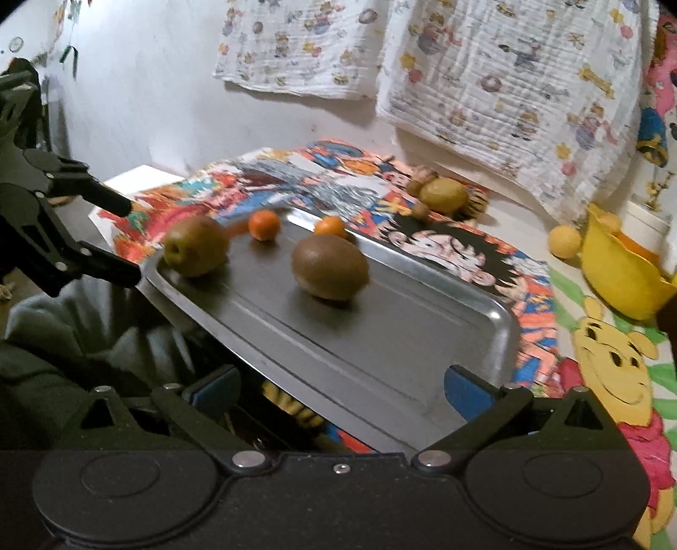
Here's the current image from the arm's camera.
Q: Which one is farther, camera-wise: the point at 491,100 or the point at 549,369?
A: the point at 491,100
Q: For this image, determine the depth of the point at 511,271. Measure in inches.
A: 14.4 inches
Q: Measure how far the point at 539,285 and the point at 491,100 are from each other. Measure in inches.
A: 13.0 inches
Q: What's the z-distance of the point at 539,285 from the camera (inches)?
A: 13.2 inches
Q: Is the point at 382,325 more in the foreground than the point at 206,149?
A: yes
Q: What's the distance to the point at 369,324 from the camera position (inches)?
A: 10.0 inches
